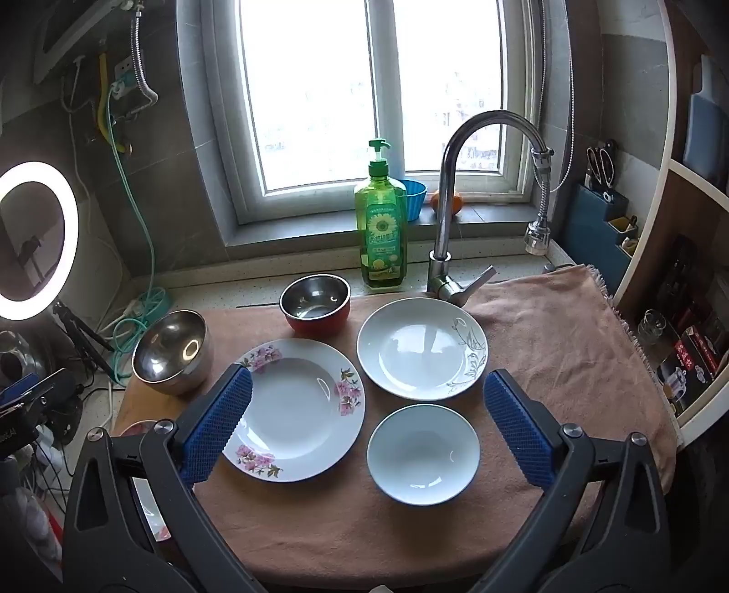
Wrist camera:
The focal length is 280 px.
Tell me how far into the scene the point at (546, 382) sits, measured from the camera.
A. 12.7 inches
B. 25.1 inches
A

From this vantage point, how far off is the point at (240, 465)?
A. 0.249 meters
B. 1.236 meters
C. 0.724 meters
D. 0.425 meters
A

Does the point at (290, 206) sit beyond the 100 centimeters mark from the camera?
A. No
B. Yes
A

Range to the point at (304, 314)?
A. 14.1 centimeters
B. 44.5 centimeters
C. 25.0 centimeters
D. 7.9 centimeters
B

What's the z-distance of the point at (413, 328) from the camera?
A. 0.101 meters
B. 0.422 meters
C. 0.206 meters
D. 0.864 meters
B

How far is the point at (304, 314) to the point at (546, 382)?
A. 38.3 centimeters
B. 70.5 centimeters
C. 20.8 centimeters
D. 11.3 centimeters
A

